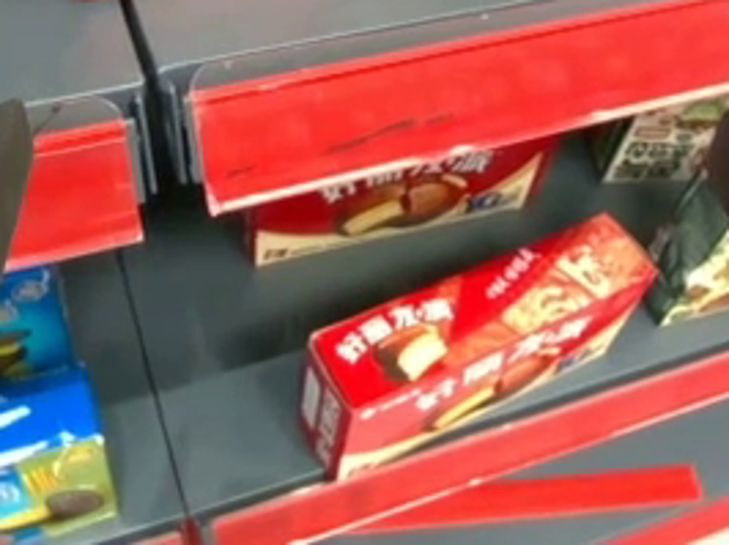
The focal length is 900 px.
Guess how far the dark blue cracker box at pixel (28, 491) is from the lens. Roughly is fine. Tell me briefly.
=> I'd say 0.50 metres.
Estimate the physical length of the red box at pixel (456, 349) from the picture. Roughly is fine. Tell me briefly.
=> 0.25 metres or so.
Distance of the red box at pixel (456, 349) from the lens? Roughly is fine. Tell me briefly.
=> I'd say 0.54 metres.
how far between the red box at pixel (456, 349) and the dark blue cracker box at pixel (28, 491)
Roughly is fine. Tell me briefly.
=> They're about 0.26 metres apart.
